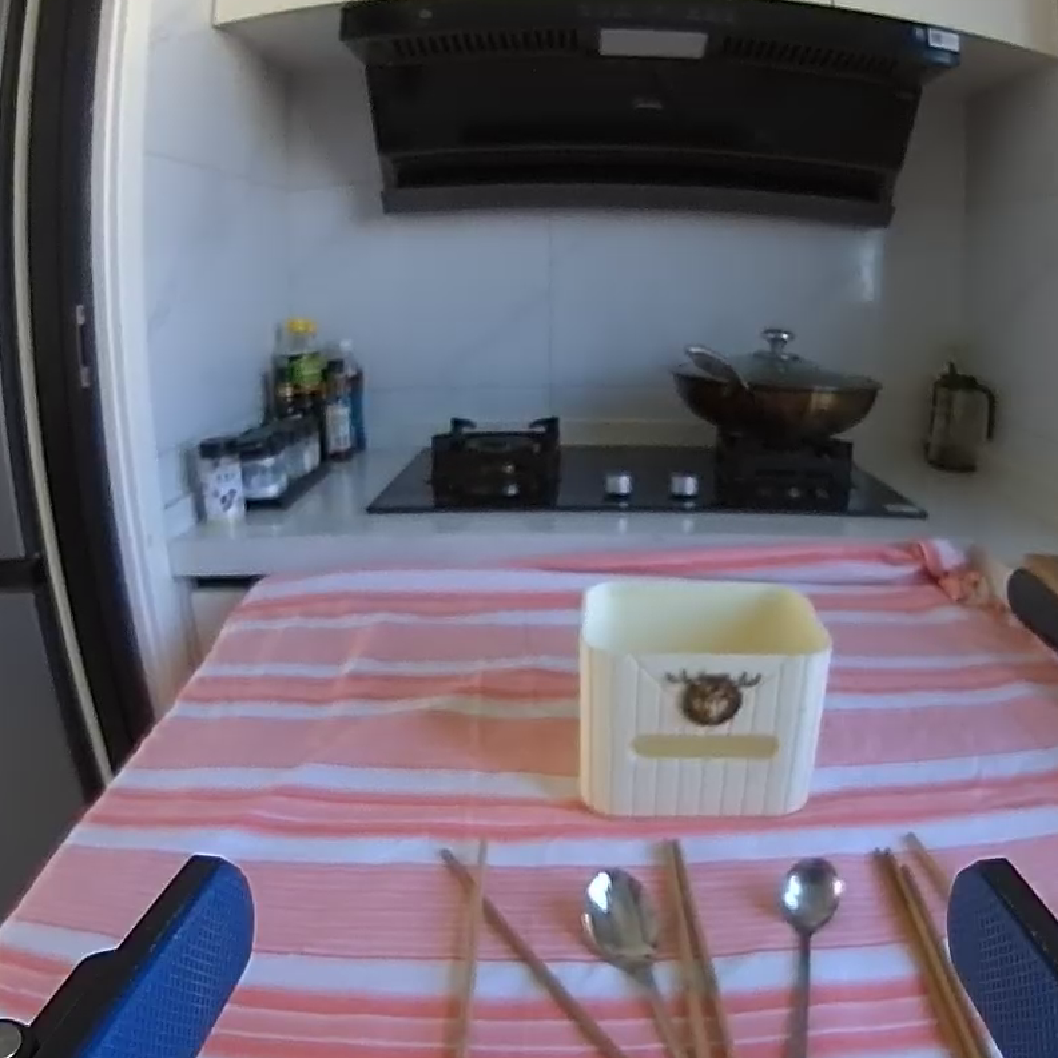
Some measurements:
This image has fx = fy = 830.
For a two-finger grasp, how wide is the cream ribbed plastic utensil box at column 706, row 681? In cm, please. 15.4
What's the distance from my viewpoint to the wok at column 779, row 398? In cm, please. 106.1
